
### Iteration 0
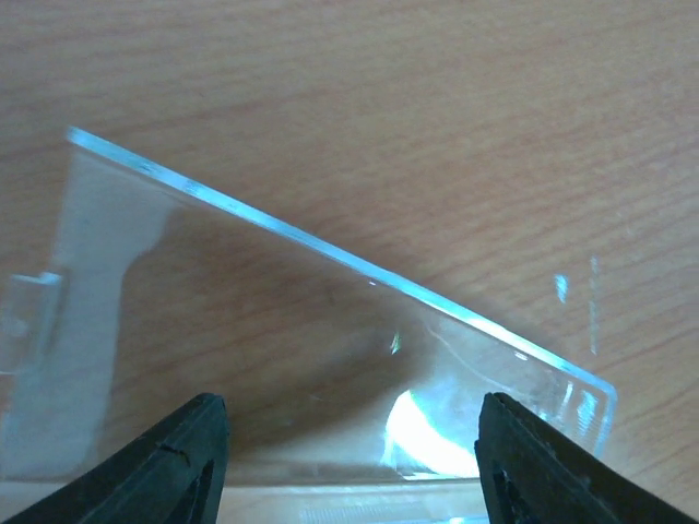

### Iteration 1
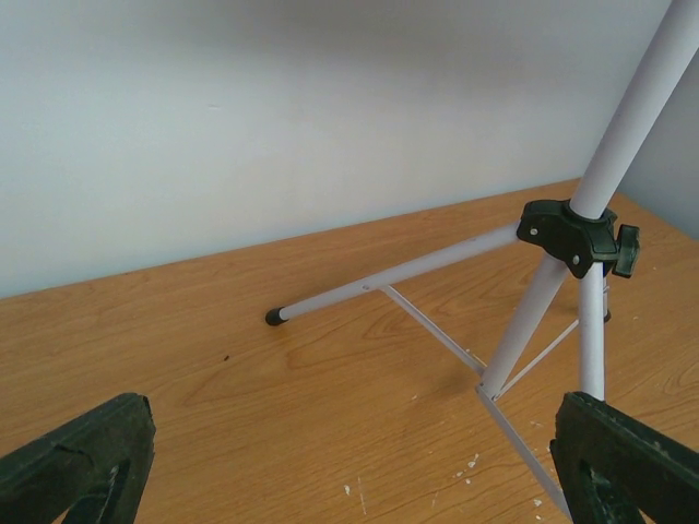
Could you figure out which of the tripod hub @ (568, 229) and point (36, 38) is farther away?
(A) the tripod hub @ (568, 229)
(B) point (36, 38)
(B)
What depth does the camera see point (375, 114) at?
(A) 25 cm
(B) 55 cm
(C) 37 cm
(B)
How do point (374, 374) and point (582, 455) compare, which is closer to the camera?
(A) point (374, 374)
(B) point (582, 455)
(B)
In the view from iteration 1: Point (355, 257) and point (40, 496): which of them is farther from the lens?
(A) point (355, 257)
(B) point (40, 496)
(A)
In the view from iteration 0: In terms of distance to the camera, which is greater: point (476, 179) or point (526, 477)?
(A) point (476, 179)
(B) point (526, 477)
(A)
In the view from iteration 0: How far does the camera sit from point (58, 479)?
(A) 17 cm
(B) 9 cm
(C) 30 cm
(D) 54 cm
(B)
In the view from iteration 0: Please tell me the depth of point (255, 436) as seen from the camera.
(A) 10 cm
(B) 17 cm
(A)
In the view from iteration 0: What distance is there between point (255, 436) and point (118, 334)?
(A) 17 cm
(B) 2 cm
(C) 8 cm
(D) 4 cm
(D)
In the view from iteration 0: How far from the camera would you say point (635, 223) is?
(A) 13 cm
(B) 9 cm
(A)
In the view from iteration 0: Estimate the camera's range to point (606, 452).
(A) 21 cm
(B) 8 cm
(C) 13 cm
(C)
